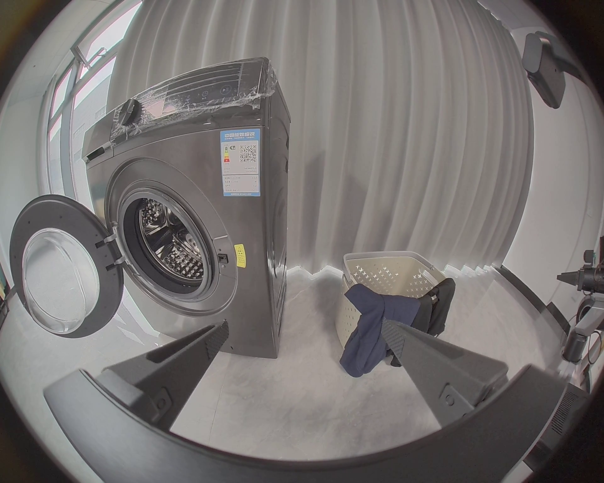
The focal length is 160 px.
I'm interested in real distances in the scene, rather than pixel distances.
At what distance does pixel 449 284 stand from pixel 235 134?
2.302 feet

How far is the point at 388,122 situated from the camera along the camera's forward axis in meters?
0.625

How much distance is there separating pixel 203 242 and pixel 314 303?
66.4 cm

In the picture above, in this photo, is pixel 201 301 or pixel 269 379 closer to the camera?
pixel 201 301

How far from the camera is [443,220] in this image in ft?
2.702

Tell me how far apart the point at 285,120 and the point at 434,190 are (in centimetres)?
92.1

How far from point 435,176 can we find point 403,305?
796mm

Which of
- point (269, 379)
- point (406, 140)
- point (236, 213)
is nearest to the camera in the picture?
point (236, 213)

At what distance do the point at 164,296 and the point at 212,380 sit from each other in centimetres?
34.4

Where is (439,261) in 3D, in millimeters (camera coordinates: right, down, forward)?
(1079, 159, 1035)

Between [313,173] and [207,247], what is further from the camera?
[313,173]

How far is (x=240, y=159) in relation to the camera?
0.764 feet

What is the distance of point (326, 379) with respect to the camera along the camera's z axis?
0.475 meters

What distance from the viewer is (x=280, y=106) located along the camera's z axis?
0.294 metres

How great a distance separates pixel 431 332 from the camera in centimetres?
44.8

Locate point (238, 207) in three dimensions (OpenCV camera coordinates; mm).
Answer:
(-111, -58, 270)

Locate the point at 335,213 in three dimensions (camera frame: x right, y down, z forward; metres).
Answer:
(0.193, -0.157, 0.915)

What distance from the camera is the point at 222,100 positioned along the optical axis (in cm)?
18.0

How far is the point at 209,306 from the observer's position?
40.4cm

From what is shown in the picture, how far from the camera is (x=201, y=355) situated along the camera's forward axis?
66mm

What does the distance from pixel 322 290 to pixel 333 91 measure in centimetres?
100.5

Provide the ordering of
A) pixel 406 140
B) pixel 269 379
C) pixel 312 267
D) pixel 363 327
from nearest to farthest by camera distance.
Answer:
1. pixel 363 327
2. pixel 269 379
3. pixel 406 140
4. pixel 312 267
